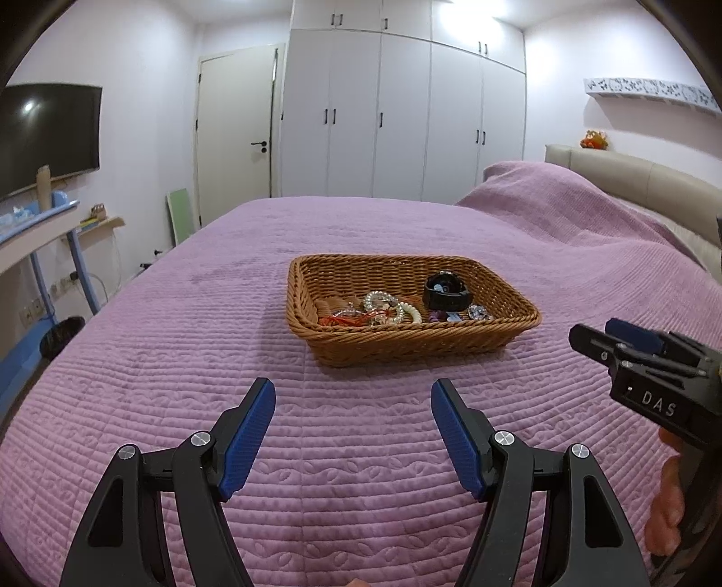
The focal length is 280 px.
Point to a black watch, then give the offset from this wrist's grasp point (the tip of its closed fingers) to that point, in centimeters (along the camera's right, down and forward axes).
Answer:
(446,294), offset (11.0, -5.2, 19.3)

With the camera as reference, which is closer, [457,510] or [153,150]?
[457,510]

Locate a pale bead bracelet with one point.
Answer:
(408, 311)

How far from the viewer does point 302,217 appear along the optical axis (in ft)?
2.971

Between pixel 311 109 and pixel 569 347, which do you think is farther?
pixel 311 109

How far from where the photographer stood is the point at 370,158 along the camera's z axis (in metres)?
1.937

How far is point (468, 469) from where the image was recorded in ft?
0.222

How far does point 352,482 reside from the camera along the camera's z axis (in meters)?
0.172

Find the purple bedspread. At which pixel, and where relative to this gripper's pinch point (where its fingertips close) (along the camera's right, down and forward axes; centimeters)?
(180, 361), offset (-19.7, 2.4, 13.4)

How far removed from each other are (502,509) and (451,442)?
4.1cm

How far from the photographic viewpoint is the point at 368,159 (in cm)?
193.9

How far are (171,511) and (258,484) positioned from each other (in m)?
0.074

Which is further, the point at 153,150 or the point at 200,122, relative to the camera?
the point at 200,122

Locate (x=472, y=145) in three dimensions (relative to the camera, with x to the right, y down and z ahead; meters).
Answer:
(0.981, -1.371, 1.895)

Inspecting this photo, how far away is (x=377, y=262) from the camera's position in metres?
0.397

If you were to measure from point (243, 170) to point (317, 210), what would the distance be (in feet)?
6.105

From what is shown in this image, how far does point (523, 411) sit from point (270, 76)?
298.2cm

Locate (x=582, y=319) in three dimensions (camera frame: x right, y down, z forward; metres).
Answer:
(0.433, 0.020, 0.402)

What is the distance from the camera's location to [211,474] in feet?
0.197

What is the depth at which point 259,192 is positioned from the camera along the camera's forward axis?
2.461 meters
